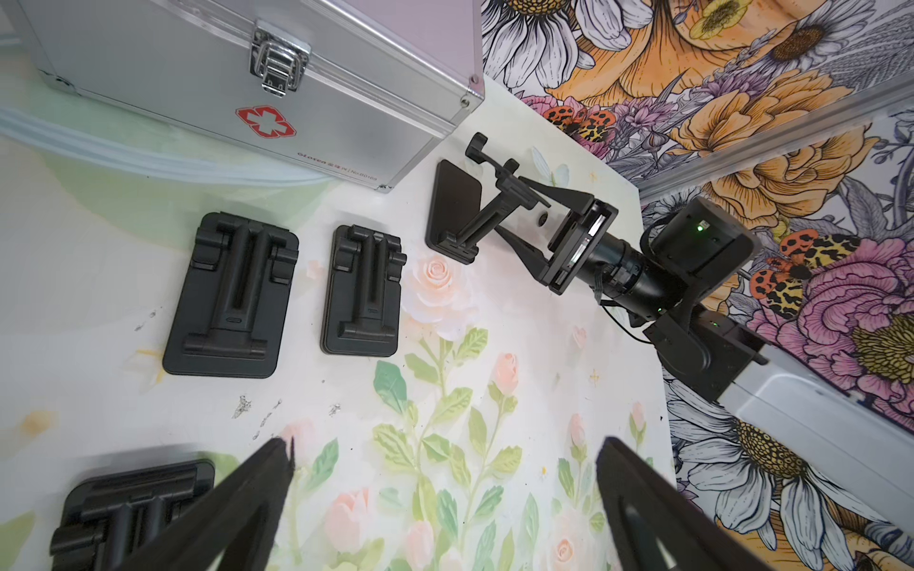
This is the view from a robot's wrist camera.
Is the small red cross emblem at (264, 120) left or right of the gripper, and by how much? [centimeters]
left by 13.9
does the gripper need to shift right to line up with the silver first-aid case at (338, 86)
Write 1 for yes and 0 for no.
0
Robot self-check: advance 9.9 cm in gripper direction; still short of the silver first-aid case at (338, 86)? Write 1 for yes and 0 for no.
1
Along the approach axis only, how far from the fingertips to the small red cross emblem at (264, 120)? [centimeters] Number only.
20.7
